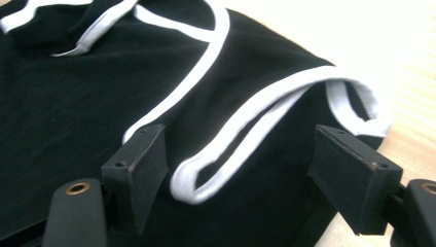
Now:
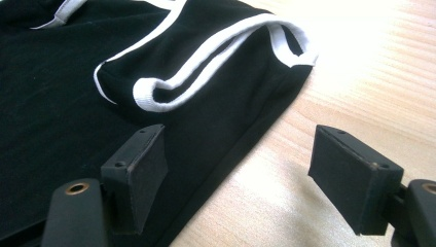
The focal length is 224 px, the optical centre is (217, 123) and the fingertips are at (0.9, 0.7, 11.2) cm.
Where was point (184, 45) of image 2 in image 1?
[227, 95]
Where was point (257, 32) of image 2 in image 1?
[314, 87]
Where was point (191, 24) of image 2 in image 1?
[235, 66]
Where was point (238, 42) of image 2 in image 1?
[292, 100]
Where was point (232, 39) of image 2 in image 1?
[286, 96]
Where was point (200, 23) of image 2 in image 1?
[245, 66]
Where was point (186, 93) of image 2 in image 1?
[228, 167]
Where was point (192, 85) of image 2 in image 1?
[236, 153]
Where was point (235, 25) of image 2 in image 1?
[290, 78]
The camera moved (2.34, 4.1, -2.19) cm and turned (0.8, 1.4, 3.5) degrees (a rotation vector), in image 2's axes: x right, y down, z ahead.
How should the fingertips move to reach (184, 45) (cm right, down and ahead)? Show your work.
Match in image 1: (227, 95)
Lens distortion: small
Without the rotation = (227, 95) rotated by (-0.8, -1.4, -3.5) degrees = (220, 98)
Disparity in y = 98 - 45 = 53 px
Pixels from centre = 98 - 123 = -25 px
Depth = (focal length × move down - pixels from centre × move ahead) / disparity = (224 × 4.1 - (-25) × (-2.19)) / 53 = (918.4 - 54.75) / 53 = 863.65 / 53 = 16.3 cm
Right of the camera = (x - centre x) × depth / focal length = (184 - 217) × 16.3 / 224 = -2.4 cm
Down from the camera = (y - centre y) × depth / focal length = (45 - 123) × 16.3 / 224 = -5.7 cm
Offset = (right, down, depth) - fingertips = (-2.4, -5.7, 16.3) - (0.9, 0.7, 11.2) = (-3.3, -6.4, 5.1) cm
Is that point where the fingertips would close? no
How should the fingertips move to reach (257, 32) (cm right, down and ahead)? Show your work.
Match in image 1: (314, 87)
Lens distortion: small
Without the rotation = (314, 87) rotated by (-0.8, -1.4, -3.5) degrees = (305, 85)
Disparity in y = 85 - 32 = 53 px
Pixels from centre = 85 - 123 = -38 px
Depth = (focal length × move down - pixels from centre × move ahead) / disparity = (224 × 4.1 - (-38) × (-2.19)) / 53 = (918.4 - 83.22) / 53 = 835.18 / 53 = 15.8 cm
Right of the camera = (x - centre x) × depth / focal length = (257 - 217) × 15.8 / 224 = 2.8 cm
Down from the camera = (y - centre y) × depth / focal length = (32 - 123) × 15.8 / 224 = -6.4 cm
Offset = (right, down, depth) - fingertips = (2.8, -6.4, 15.8) - (0.9, 0.7, 11.2) = (1.9, -7.1, 4.6) cm
Is that point where the fingertips would close? no
